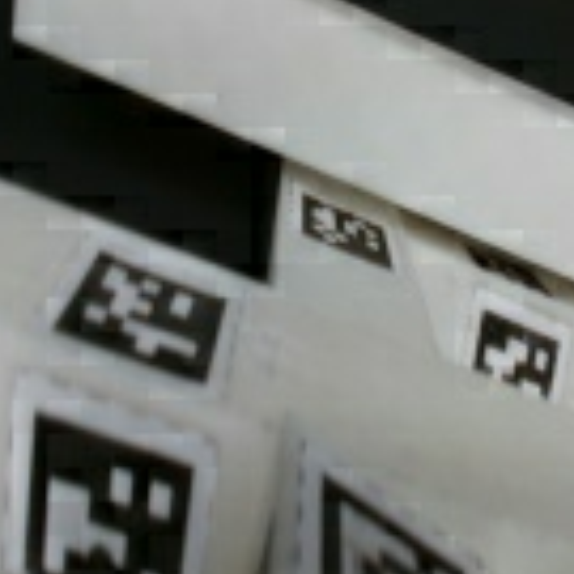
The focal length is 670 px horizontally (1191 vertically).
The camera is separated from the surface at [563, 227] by 0.155 metres.
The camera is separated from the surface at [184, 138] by 0.182 metres.
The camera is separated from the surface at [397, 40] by 0.151 metres.
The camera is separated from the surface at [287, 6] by 0.149 metres.
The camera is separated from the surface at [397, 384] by 0.106 metres.
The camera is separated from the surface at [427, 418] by 0.101 metres.
